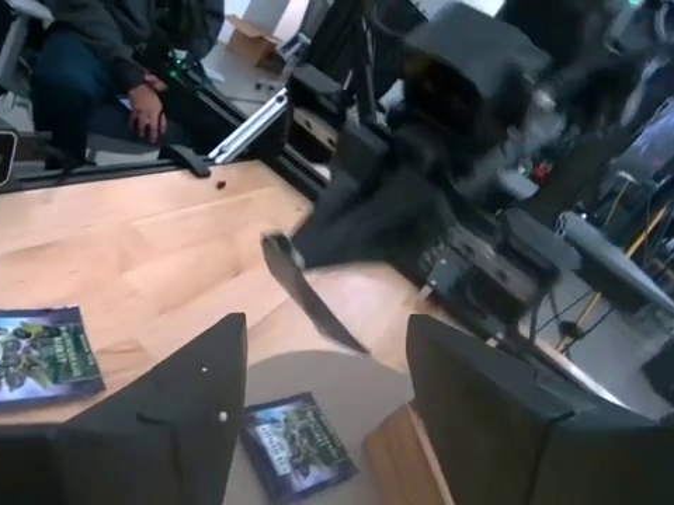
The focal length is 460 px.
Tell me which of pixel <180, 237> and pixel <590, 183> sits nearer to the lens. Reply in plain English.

Pixel <180, 237> is closer.

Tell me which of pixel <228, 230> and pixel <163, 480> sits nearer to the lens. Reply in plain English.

Pixel <163, 480> is closer.

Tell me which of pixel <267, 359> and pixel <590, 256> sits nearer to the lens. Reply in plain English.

Pixel <267, 359> is closer.

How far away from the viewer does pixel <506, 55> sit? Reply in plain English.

200 millimetres, roughly.

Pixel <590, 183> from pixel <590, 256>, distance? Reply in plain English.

It comes to 460 millimetres.

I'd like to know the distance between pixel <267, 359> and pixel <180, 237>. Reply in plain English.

142 millimetres

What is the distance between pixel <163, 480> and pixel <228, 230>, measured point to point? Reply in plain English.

Straight line: 425 millimetres.

